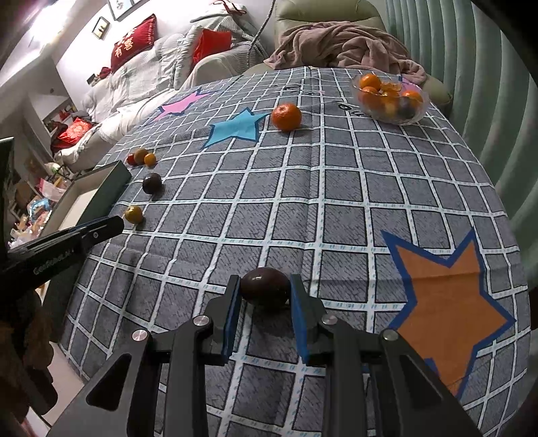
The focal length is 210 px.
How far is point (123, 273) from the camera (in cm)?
17.0
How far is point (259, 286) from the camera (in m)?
0.106
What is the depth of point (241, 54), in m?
0.845
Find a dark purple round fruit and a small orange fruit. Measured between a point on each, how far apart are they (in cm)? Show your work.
Dark purple round fruit: pixel (266, 287), depth ≈ 10.5 cm
Small orange fruit: pixel (286, 116), depth ≈ 22.6 cm
Offset across the image ≈ 17.2 cm
Depth offset = 22.6 - 10.5 = 12.1 cm
Straight-line distance = √(offset across the image² + depth offset²) = √(17.2² + 12.1²) = 21.0 cm
